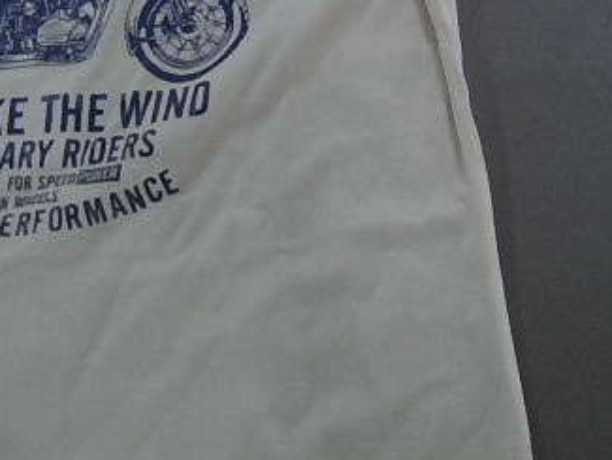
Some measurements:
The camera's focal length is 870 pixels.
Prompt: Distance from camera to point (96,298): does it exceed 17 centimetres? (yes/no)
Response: yes

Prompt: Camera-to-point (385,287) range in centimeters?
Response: approx. 32.0 centimetres

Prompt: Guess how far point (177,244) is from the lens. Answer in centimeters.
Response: approx. 33.6 centimetres

